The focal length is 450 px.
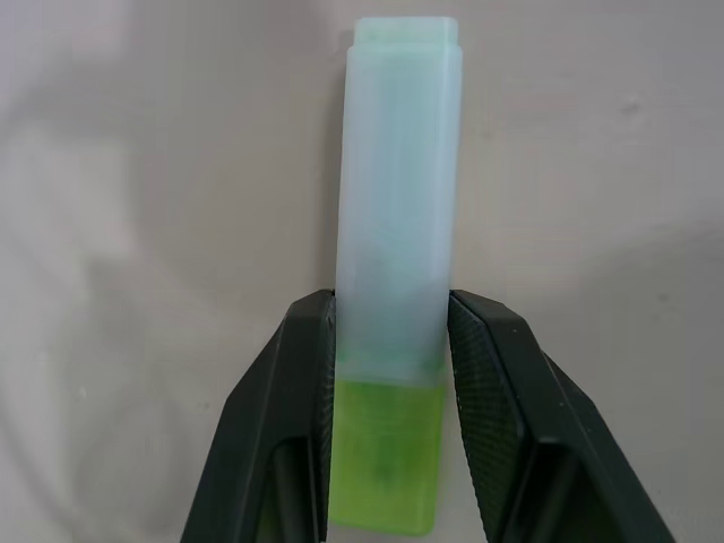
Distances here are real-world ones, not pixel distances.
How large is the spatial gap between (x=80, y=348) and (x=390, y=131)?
0.110m

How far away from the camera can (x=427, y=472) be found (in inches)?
3.81

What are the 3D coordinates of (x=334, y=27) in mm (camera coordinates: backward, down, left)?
(-94, -52, 6)

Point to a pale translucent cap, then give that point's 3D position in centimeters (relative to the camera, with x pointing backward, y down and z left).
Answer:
[395, 307], at (-9.3, 0.7, -0.7)

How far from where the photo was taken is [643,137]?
0.094 m

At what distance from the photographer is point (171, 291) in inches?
4.75

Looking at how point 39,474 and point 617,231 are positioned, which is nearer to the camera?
point 617,231

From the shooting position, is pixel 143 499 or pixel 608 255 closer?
pixel 608 255

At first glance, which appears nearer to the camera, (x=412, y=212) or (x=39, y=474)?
(x=412, y=212)

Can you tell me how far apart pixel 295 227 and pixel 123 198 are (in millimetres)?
55

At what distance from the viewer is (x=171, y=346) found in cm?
12.3

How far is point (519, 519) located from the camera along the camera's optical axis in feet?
0.216

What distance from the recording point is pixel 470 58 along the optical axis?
89mm

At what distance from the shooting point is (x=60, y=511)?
0.435 ft

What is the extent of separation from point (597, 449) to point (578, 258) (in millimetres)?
45

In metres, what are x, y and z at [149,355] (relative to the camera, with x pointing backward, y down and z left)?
(-0.125, 0.023, 0.060)

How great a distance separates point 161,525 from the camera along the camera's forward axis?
0.130m

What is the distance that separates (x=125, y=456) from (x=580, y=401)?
0.127 m
